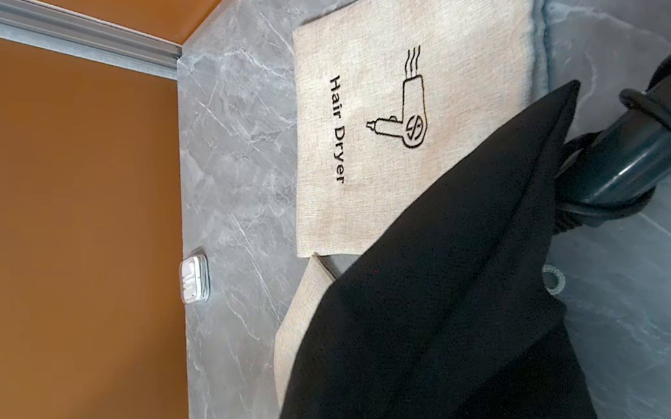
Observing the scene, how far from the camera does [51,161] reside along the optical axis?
24.27 inches

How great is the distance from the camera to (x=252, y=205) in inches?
20.26

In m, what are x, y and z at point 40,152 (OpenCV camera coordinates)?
(-0.412, -0.073, 0.610)

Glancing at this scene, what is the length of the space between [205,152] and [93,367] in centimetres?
32.7

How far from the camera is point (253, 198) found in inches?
20.17

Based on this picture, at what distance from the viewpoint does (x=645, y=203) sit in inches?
8.33

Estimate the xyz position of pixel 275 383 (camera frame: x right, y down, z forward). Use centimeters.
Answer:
(-6.6, 17.7, 46.6)

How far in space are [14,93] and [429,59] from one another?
57.6cm

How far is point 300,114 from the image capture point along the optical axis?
0.439m

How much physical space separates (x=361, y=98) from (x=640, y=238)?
22.7 cm

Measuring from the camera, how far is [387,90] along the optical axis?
1.183 ft

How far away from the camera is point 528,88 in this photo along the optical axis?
27.0cm

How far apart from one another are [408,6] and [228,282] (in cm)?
36.5

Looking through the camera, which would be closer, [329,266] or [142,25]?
[329,266]

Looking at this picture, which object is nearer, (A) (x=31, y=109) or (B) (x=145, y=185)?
(A) (x=31, y=109)

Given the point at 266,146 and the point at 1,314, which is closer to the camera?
the point at 266,146

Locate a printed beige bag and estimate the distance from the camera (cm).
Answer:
[415,135], 33.6 cm

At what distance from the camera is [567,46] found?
0.856 ft
